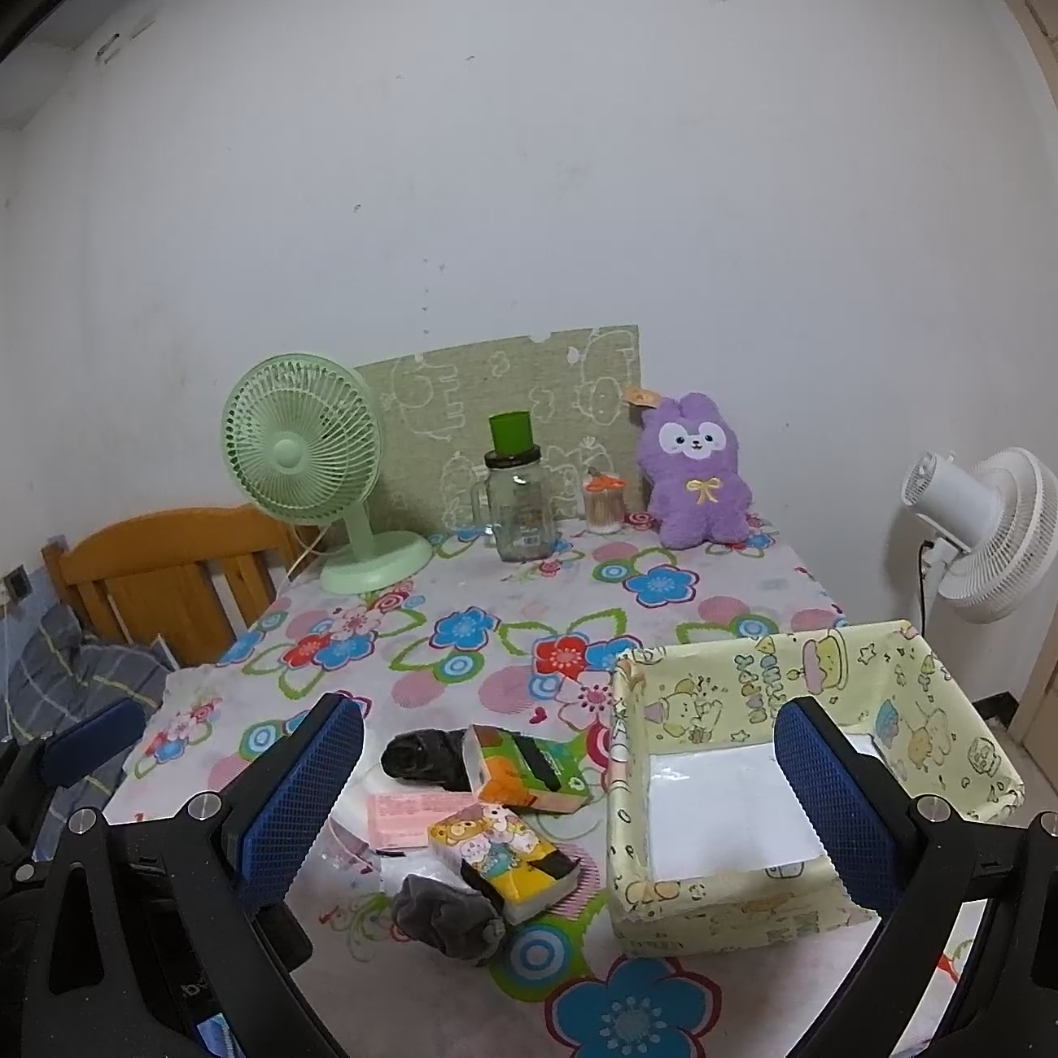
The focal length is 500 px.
Does the purple plush rabbit near (687, 453) surpass 0.24 m in width?
No.

How much distance separates the camera from the green fan near (303, 431)?
0.49 m.

